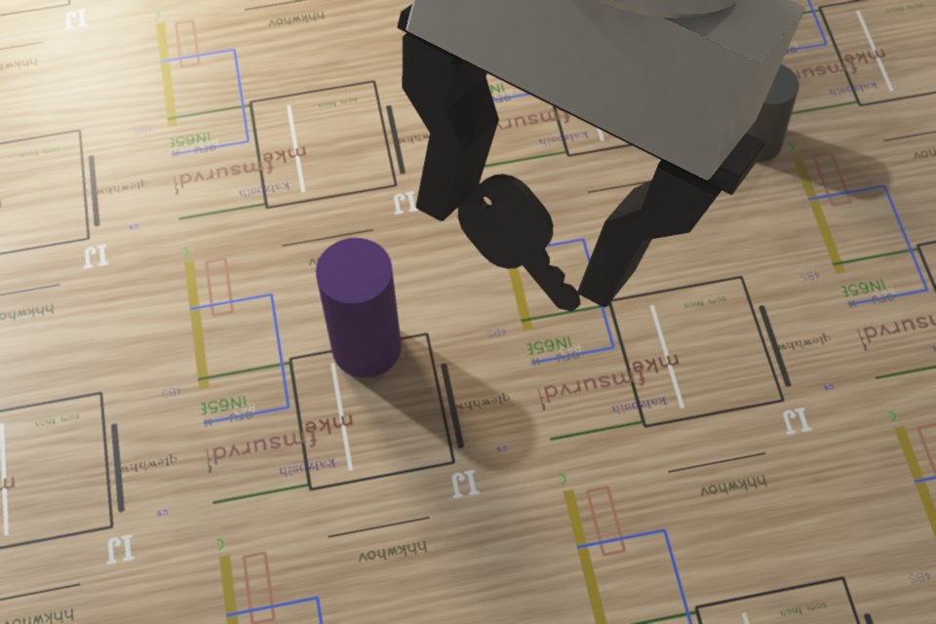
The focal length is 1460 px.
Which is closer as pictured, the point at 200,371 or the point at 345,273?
the point at 345,273

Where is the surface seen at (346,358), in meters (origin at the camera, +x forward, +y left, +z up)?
(0.750, 0.062, -0.024)

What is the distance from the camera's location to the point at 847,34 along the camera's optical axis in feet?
2.861

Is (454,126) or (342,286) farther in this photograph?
(342,286)

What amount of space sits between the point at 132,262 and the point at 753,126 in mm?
349

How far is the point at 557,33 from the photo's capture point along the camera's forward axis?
1.175ft

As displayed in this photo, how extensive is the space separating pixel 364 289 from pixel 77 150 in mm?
238

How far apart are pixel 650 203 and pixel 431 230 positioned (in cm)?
43.8

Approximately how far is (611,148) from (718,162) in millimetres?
479

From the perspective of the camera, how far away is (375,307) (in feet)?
2.318

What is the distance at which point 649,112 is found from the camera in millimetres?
357

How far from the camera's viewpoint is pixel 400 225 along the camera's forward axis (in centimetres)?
81.1

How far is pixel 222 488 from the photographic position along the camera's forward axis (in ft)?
2.413

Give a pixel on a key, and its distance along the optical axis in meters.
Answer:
[515,233], 0.417 meters

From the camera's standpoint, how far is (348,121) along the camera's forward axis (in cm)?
84.7

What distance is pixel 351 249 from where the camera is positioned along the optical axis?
71.1 centimetres

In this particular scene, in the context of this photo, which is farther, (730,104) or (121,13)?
(121,13)

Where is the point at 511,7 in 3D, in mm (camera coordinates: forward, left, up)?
(360, -11, 75)
